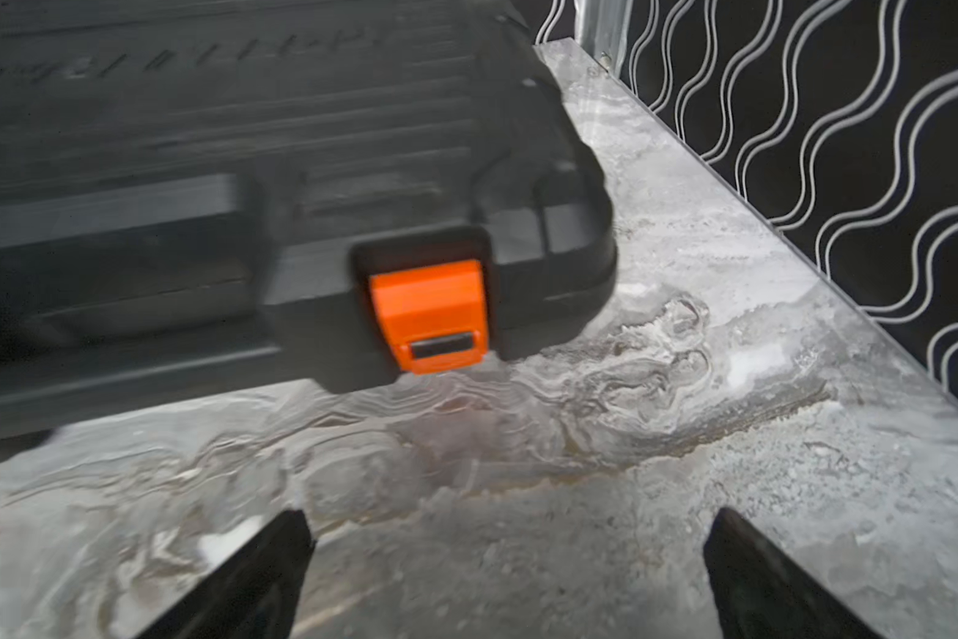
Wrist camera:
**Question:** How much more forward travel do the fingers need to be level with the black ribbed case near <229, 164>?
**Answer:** 0.092 m.

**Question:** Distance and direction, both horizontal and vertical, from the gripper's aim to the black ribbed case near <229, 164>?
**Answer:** Left 0.105 m, up 0.063 m.

